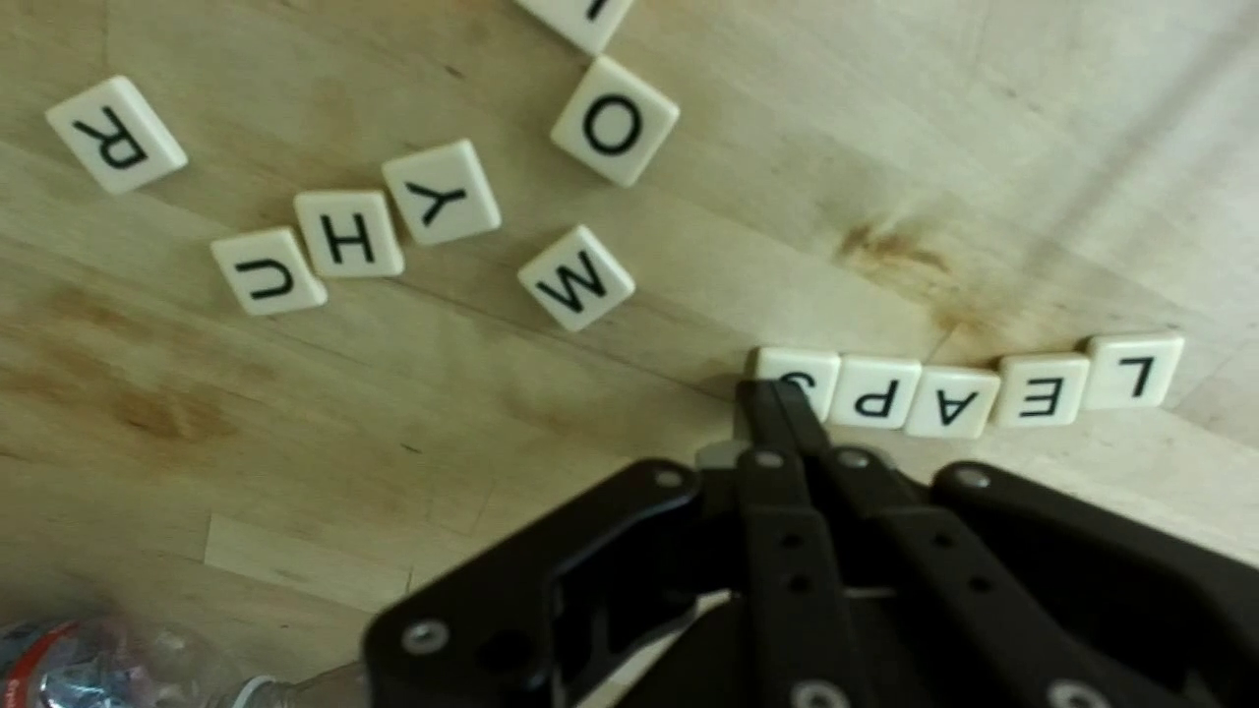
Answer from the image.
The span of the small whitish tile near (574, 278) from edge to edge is 1.9 centimeters.
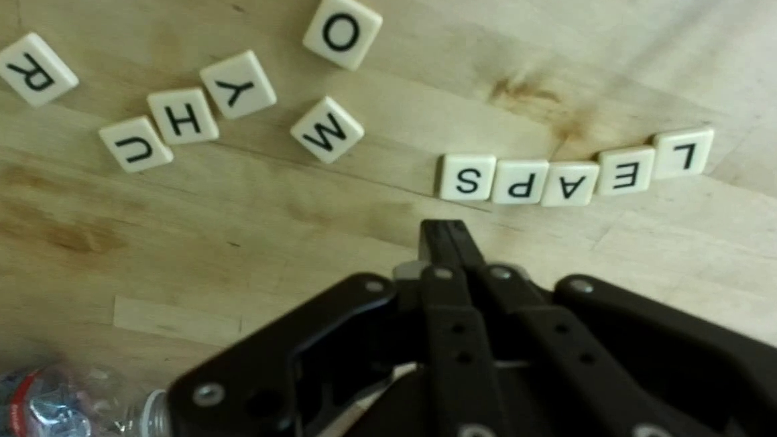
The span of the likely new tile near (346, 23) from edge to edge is 1.9 centimeters.
